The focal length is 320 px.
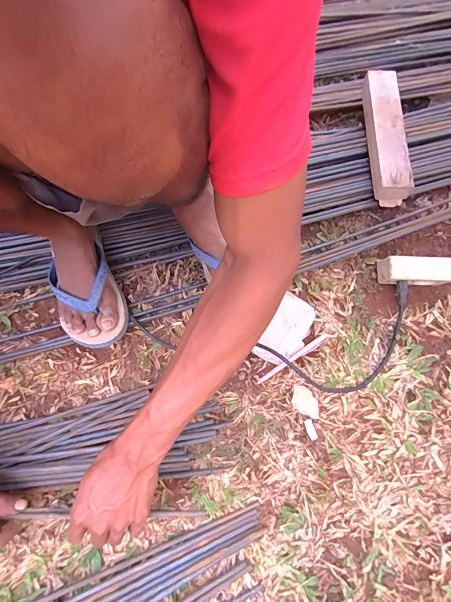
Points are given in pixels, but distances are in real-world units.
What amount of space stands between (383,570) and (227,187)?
0.569 m

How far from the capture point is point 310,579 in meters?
0.461

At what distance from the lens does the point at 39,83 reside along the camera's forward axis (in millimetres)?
118

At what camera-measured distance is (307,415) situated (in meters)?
0.516

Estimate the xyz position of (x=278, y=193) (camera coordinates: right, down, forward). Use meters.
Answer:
(0.041, -0.084, 0.253)

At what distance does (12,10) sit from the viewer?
108 millimetres

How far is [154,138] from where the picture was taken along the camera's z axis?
148 mm

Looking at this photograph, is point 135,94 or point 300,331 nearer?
point 135,94

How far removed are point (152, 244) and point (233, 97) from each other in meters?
0.453

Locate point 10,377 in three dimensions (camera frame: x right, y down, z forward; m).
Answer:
(-0.349, 0.124, 0.525)

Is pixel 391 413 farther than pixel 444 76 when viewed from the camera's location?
No

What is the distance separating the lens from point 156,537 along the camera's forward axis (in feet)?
1.496

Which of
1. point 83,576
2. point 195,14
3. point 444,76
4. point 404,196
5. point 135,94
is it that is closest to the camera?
point 135,94

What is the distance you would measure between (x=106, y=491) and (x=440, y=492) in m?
0.486

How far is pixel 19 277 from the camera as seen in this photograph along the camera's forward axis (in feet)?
1.986

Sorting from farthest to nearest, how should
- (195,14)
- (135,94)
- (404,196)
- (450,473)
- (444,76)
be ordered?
1. (444,76)
2. (404,196)
3. (450,473)
4. (195,14)
5. (135,94)

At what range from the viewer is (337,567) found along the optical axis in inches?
18.32

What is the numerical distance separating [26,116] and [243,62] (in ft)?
0.366

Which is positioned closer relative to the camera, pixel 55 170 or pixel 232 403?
pixel 55 170

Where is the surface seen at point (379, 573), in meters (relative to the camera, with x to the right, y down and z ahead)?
(0.220, 0.390, 0.464)

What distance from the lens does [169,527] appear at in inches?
18.12

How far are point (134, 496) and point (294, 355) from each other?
31.2 cm

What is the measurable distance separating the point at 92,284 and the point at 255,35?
0.436 metres
